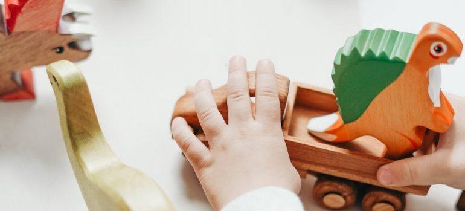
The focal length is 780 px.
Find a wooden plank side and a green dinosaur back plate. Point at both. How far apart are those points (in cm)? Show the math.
Wooden plank side: at (341, 163), depth ≈ 54.5 cm
Green dinosaur back plate: at (368, 68), depth ≈ 49.8 cm
Difference across the image ≈ 6.4 cm
Depth difference = 54.5 - 49.8 = 4.7 cm
Total distance = √(difference across the image² + depth difference²) = √(6.4² + 4.7²) = 7.9 cm
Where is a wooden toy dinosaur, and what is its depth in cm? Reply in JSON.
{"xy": [391, 88], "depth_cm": 50.3}
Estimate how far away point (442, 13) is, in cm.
70.0
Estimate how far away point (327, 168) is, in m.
0.550
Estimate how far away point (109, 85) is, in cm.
62.5
